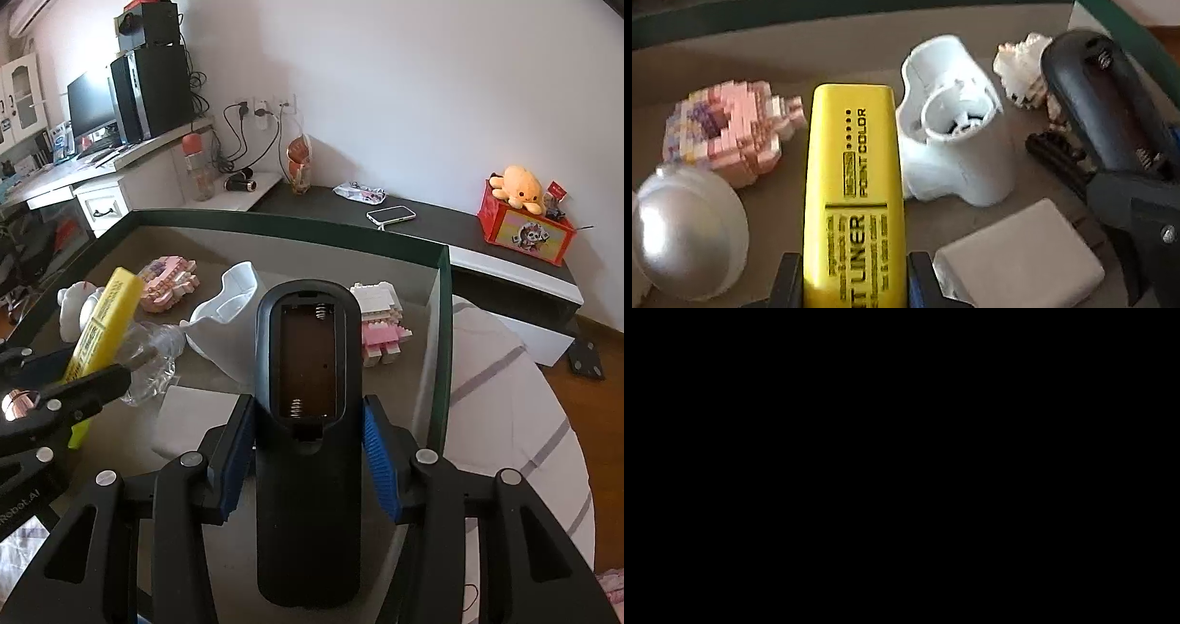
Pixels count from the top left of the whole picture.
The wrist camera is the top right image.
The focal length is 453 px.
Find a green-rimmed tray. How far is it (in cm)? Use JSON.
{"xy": [788, 9], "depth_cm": 21.0}
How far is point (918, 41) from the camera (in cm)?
23.3
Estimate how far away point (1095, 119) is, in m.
0.137
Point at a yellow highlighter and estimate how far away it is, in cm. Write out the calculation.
Pixel: (855, 226)
Edge pixels: (804, 280), (906, 280)
Apparent size = 906 - 804 = 102 px
Real size ~ 2.4 cm
Depth = focal length * real size / apparent size = 453 * 2.4 / 102 = 10.7 cm
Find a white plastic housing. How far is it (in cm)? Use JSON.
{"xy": [954, 130], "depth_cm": 15.8}
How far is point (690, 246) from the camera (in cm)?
13.6
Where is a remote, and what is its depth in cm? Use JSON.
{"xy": [1104, 107], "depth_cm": 13.6}
